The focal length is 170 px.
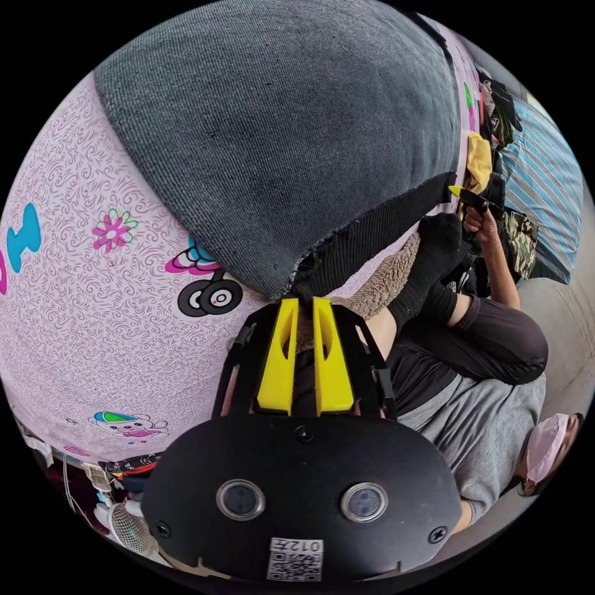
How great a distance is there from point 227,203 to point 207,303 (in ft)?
0.296

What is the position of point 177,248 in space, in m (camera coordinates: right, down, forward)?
(-0.090, -0.040, 0.105)

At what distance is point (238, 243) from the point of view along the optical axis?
0.126 metres

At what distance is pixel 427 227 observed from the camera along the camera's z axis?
30.9 centimetres

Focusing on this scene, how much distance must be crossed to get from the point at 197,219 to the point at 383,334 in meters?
0.317

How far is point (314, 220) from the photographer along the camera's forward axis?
0.158 metres

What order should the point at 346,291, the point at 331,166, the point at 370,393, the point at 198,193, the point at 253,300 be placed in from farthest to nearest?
the point at 346,291
the point at 253,300
the point at 331,166
the point at 198,193
the point at 370,393

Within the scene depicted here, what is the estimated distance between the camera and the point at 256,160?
0.312ft

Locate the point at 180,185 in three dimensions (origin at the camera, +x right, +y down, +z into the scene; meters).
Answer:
(-0.074, -0.072, 0.078)

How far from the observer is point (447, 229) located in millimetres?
269

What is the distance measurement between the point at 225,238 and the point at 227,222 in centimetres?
1.2

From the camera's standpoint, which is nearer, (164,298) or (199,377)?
(164,298)

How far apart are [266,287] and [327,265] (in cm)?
9.0

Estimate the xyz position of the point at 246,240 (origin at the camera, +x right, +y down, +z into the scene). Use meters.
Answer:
(-0.042, -0.049, 0.128)

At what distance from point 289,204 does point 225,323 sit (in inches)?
5.24

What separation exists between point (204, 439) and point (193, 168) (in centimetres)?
13.8

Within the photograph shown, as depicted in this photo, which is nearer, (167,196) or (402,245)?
(167,196)

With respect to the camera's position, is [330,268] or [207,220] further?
[330,268]

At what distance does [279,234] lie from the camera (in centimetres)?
14.5

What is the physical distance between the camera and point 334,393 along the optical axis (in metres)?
0.065

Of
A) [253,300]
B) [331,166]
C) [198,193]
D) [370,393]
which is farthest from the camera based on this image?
[253,300]

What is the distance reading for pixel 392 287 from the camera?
0.934 feet

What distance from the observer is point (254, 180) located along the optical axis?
0.104 metres
